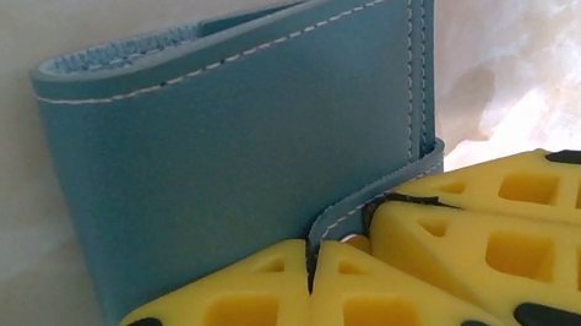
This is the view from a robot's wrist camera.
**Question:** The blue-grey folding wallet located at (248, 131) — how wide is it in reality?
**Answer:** Approximately 0.042 meters.

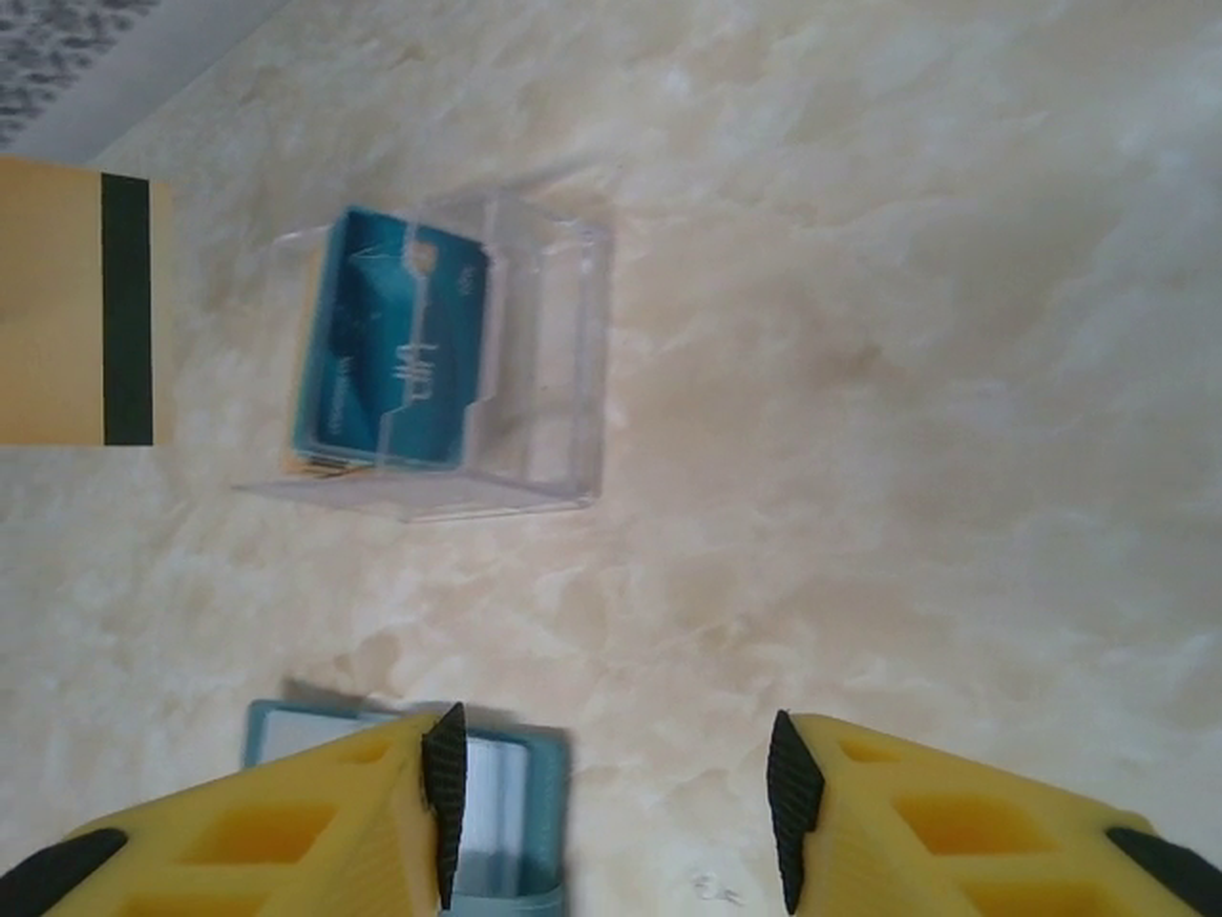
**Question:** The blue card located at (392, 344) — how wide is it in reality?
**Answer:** Approximately 0.059 meters.

